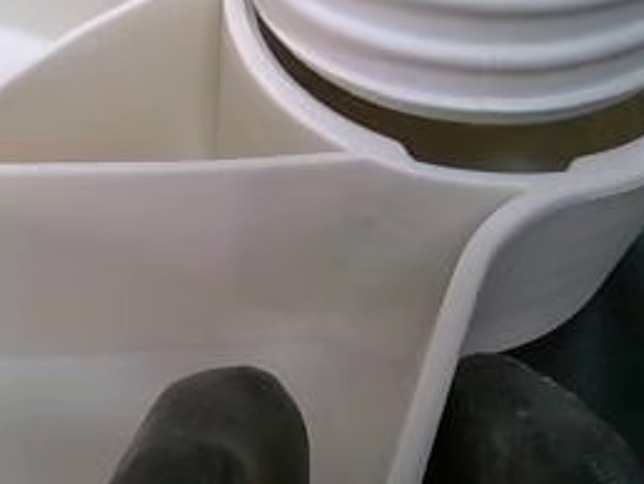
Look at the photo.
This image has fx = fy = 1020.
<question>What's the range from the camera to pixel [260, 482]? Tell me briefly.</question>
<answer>Pixel [260, 482] appears at a camera distance of 2.8 in.</answer>
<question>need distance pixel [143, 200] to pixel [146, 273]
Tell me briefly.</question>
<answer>Taking depth into account, pixel [143, 200] and pixel [146, 273] are 0.5 in apart.</answer>
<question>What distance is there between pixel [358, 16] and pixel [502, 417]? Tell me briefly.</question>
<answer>Taking depth into account, pixel [358, 16] and pixel [502, 417] are 1.6 in apart.</answer>
